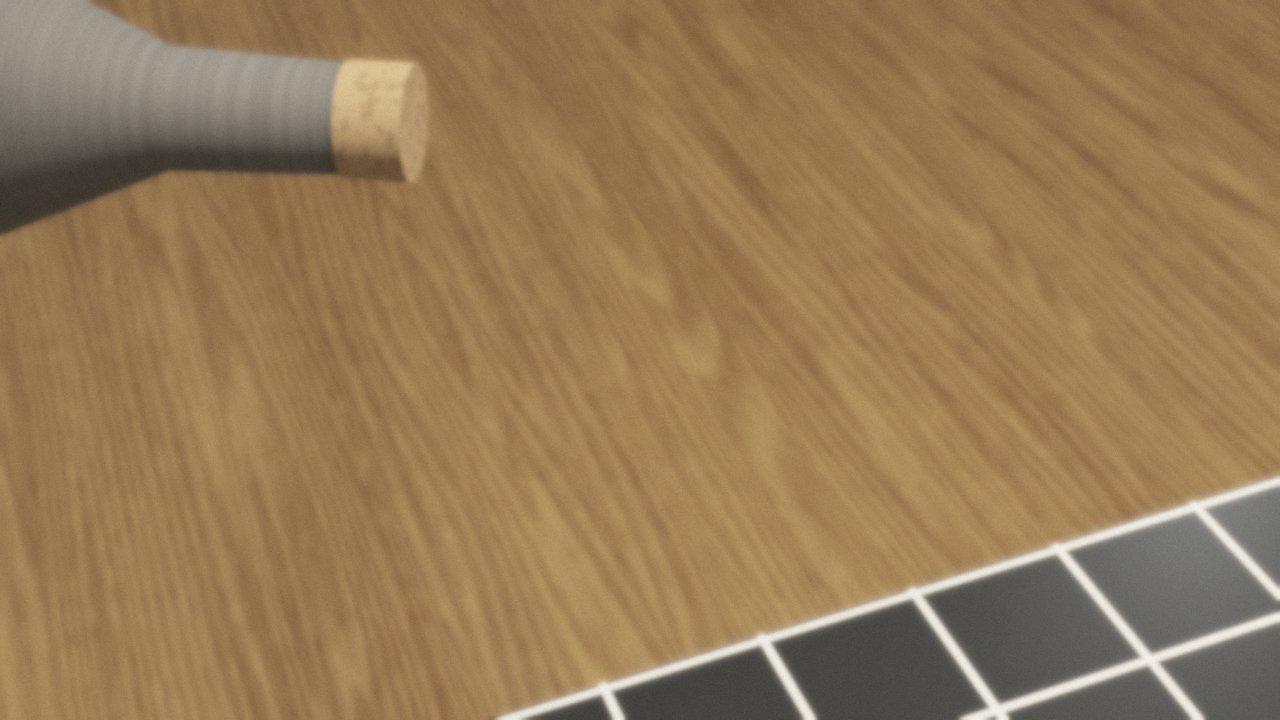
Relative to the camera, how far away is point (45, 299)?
234.9 cm

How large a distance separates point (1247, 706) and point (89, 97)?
39.5 centimetres

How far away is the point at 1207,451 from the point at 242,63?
1762 mm

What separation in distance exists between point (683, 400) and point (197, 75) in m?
1.71

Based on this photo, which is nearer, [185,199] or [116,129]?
[116,129]

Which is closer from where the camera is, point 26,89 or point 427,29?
point 26,89

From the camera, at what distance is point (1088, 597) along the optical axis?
0.61 m

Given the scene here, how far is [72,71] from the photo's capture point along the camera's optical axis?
43.5 cm

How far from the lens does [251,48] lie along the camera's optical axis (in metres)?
2.89

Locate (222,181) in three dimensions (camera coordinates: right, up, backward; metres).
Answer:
(-0.601, 0.257, -2.568)

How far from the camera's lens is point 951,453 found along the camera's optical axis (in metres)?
2.04

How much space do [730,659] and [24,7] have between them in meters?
0.30

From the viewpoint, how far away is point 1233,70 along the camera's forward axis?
2723 millimetres

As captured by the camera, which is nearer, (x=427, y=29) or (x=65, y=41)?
(x=65, y=41)

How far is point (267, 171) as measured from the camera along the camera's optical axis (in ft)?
1.48

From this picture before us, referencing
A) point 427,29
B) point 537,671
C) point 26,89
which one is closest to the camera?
point 26,89

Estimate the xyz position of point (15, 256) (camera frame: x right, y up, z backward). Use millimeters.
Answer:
(-851, 141, -2433)

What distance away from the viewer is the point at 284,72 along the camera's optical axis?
44.1 cm

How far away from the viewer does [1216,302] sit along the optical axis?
2.25m

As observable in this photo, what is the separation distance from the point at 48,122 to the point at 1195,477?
5.741 feet

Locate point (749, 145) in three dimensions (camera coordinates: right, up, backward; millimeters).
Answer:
(159, 312, -2597)

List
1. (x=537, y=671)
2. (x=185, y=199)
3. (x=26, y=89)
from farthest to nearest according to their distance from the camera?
(x=185, y=199) > (x=537, y=671) > (x=26, y=89)

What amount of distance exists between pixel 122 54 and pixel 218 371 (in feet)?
5.96
